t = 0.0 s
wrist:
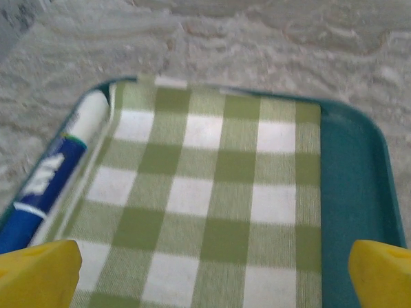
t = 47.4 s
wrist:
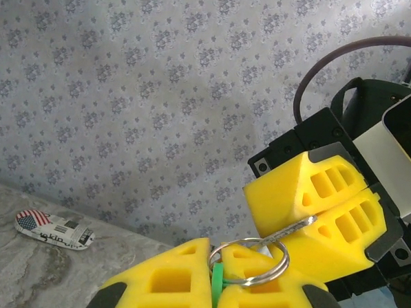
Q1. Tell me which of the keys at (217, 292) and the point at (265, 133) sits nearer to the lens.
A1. keys at (217, 292)

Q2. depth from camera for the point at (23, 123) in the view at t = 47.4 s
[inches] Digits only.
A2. 28.8

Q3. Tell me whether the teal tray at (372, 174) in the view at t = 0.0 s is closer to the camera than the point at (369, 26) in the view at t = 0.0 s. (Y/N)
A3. Y

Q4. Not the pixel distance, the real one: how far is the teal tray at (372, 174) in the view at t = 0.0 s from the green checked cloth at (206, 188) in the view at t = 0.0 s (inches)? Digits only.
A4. 4.2

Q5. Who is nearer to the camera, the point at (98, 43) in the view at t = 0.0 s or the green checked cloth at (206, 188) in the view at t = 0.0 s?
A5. green checked cloth at (206, 188) in the view at t = 0.0 s

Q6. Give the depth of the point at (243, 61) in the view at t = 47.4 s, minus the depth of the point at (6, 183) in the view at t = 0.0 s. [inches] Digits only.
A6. 19.2

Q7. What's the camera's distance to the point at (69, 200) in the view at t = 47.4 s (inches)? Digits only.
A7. 30.9

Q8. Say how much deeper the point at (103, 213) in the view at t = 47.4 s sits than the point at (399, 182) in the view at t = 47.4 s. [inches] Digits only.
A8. 25.2

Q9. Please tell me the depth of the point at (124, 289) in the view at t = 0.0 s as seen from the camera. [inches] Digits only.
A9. 5.4

